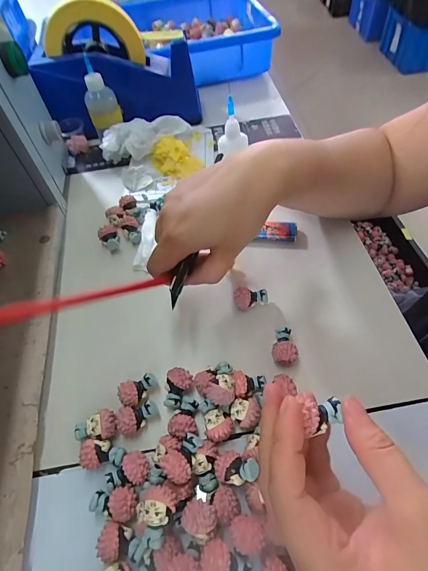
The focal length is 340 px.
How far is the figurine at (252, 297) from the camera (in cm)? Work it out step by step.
Edge pixels: (233, 299), (268, 299)
Real size ≈ 3.1 cm
Apparent size = 268 − 233 = 35 px
Depth = focal length × real size / apparent size = 340 × 3.1 / 35 = 30.1 cm
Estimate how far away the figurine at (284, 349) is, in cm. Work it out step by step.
Edge pixels: (284, 327), (284, 366)
Real size ≈ 3.1 cm
Apparent size = 366 − 327 = 39 px
Depth = focal length × real size / apparent size = 340 × 3.1 / 39 = 27.0 cm
